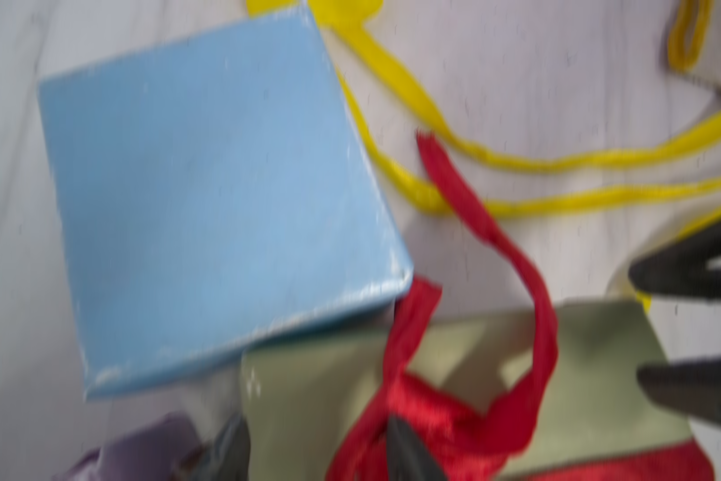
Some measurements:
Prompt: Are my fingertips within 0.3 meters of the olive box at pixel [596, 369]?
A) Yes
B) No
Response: A)

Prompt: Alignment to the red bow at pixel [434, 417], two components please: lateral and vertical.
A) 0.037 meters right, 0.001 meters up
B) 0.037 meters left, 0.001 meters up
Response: A)

